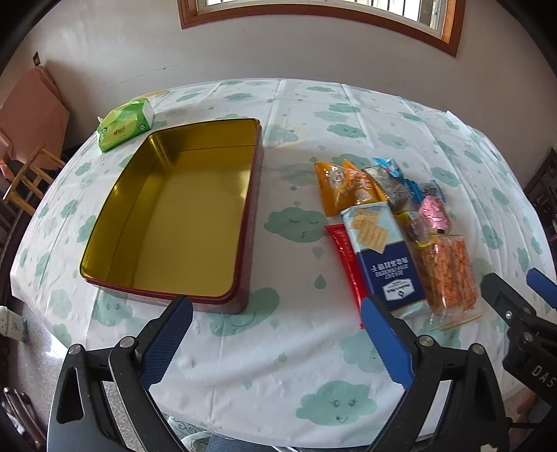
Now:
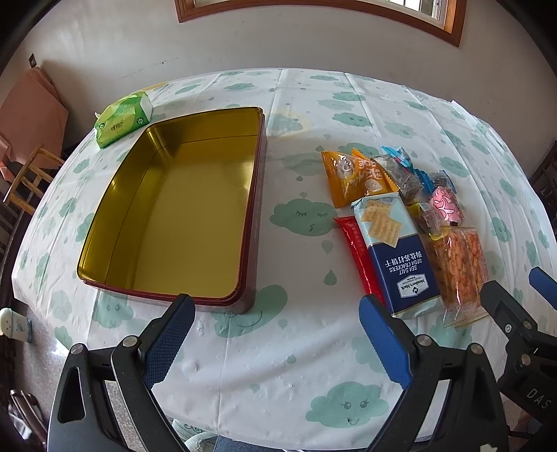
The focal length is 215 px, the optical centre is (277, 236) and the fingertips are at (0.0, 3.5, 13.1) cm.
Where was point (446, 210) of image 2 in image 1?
[434, 219]
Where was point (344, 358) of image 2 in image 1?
[333, 358]
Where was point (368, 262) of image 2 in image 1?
[356, 267]
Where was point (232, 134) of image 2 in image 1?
[230, 143]
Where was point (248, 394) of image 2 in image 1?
[241, 390]
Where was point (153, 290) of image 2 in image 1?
[153, 289]
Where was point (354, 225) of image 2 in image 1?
[344, 233]
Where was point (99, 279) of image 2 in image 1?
[100, 277]
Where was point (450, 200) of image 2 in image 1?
[438, 208]
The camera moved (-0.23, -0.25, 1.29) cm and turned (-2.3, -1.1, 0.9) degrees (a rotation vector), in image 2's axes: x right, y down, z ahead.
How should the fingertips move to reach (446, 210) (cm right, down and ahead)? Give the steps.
Match in image 1: (434, 219)
Lens distortion: too large to triangulate
Depth by eye ≈ 17.8 cm
Right of the camera ≈ 18.3 cm
Down from the camera ≈ -2.8 cm
Offset = (right, down, depth) - fingertips = (18.3, -2.8, 17.8) - (0.0, 3.5, 13.1) = (18.3, -6.3, 4.7) cm
If I closed now, would that point be between the fingertips? no
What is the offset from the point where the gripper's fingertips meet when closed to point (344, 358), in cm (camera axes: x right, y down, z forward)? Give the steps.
Match in image 1: (333, 358)
Lens distortion: too large to triangulate
Depth by eye ≈ 14.8 cm
Right of the camera ≈ 5.5 cm
Down from the camera ≈ 9.9 cm
Offset = (right, down, depth) - fingertips = (5.5, 9.9, 14.8) - (0.0, 3.5, 13.1) = (5.5, 6.4, 1.7) cm
If I closed now, would that point be between the fingertips? no
